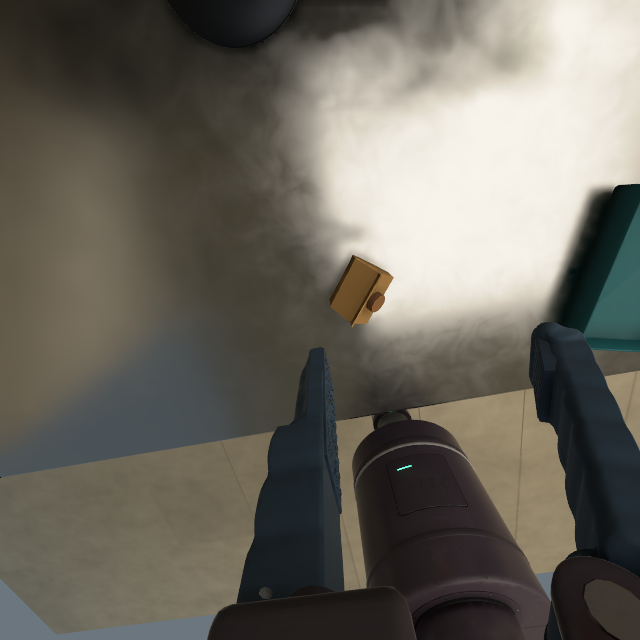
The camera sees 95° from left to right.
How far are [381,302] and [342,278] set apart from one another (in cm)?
7.6

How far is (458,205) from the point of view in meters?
0.47

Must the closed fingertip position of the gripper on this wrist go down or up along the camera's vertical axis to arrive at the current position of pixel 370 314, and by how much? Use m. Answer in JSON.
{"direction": "up", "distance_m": 0.042}

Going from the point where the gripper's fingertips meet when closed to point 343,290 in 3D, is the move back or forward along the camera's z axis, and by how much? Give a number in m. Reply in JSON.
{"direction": "forward", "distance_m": 0.267}

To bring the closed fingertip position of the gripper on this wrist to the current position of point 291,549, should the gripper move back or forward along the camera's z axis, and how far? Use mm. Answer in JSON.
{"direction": "back", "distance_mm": 121}

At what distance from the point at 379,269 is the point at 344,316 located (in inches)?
3.62

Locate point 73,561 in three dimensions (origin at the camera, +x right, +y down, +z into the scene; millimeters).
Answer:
(-1846, 1808, 2209)

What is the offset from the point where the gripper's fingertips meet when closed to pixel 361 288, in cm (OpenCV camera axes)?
(5.6, -8.1, 24.5)

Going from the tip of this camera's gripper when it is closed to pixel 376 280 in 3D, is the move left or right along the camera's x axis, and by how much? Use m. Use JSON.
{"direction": "right", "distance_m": 0.074}

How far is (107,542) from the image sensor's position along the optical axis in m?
2.13

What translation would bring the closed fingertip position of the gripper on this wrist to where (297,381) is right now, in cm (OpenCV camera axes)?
(-5.1, 8.8, 38.3)

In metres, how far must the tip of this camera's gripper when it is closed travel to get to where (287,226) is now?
0.34

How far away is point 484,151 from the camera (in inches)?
17.27

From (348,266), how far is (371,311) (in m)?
0.09

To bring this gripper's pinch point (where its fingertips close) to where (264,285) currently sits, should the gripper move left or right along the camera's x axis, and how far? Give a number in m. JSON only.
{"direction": "left", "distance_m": 0.103}

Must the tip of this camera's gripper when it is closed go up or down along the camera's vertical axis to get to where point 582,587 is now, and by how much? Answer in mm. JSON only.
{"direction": "down", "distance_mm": 26}

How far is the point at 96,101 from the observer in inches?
16.23

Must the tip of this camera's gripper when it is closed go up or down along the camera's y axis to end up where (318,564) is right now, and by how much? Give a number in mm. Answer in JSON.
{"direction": "down", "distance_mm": 29}

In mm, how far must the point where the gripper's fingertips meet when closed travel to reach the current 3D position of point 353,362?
376

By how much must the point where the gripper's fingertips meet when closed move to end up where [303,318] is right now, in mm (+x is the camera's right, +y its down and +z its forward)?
(-37, -36, 334)
